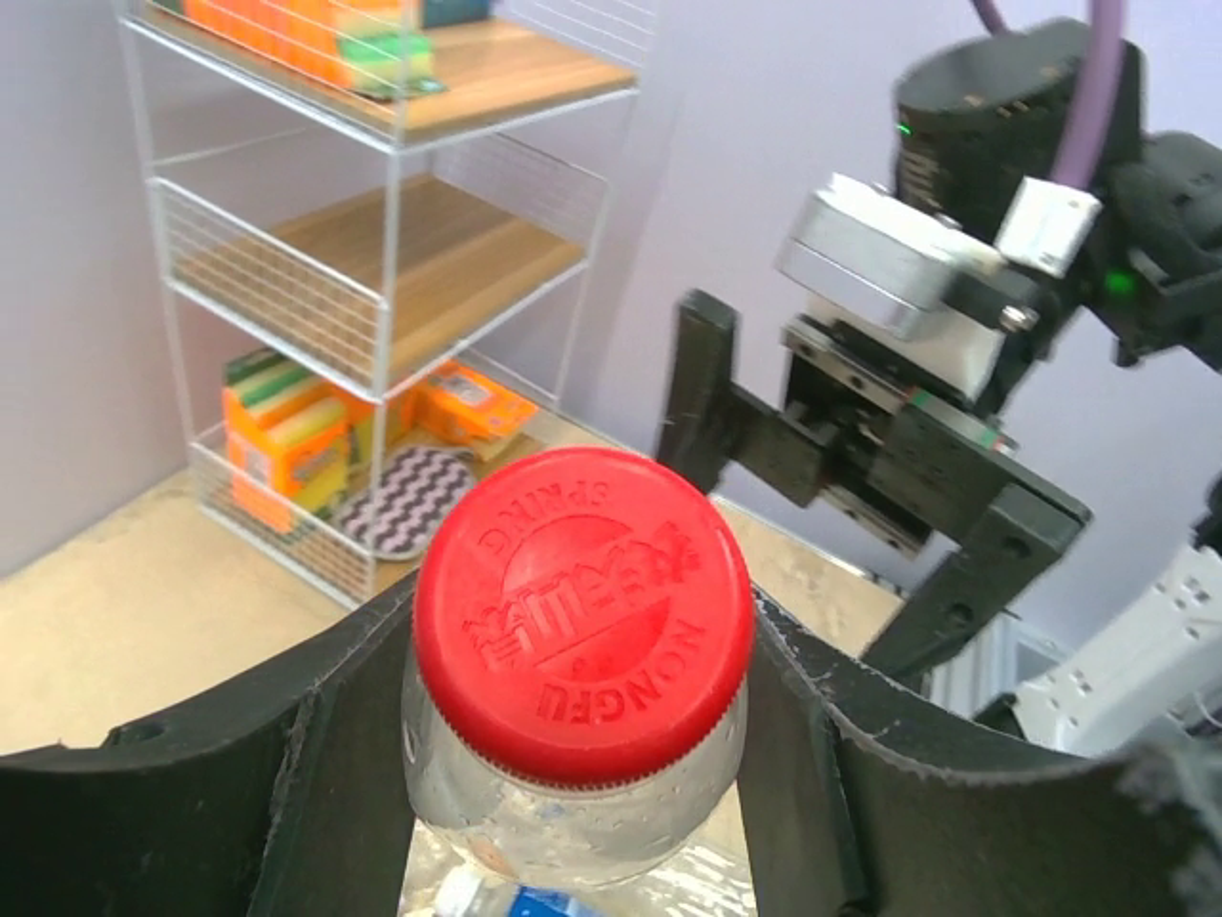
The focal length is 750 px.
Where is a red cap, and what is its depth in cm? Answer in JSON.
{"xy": [583, 629], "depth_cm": 9.4}
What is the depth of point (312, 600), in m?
0.644
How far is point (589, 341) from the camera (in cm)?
91.4
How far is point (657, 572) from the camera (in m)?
0.099
